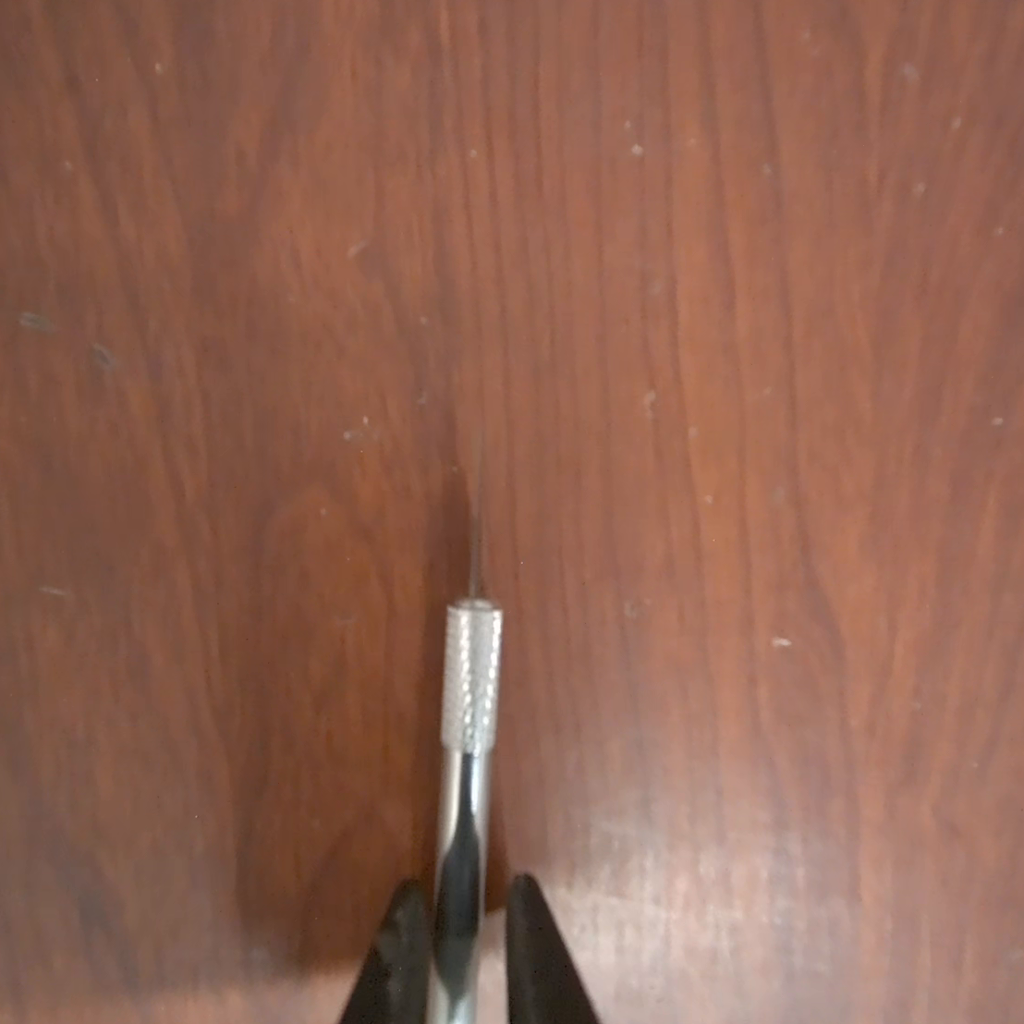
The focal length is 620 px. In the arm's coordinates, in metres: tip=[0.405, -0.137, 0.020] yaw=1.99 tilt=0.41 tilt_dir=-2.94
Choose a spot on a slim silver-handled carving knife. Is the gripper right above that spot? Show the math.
Slim silver-handled carving knife: at (469, 740)
Spot straight below the gripper: (471, 897)
Offset right in the picture ≈ 0.000 m
Offset up in the picture ≈ 0.024 m
Picture right, in the arm's axes = (cos(yaw), sin(yaw)) = (cos(1.99), sin(1.99)) = (-0.407, 0.913)
Picture up, in the arm's axes = (-sin(yaw), cos(yaw)) = (-0.913, -0.407)
Move = offset right · picture right + offset up · picture up = 0.000 · (-0.407, 0.913) + 0.024 · (-0.913, -0.407) = (-0.022, -0.010) m
Goal = tip + move = (0.405, -0.137) + (-0.022, -0.010) = (0.383, -0.147) m
Length of the move = √((-0.022)² + (-0.010)²) = 0.024 m
Lined up (within 0.02 m)? 0.024 ≥ 0.02, so no
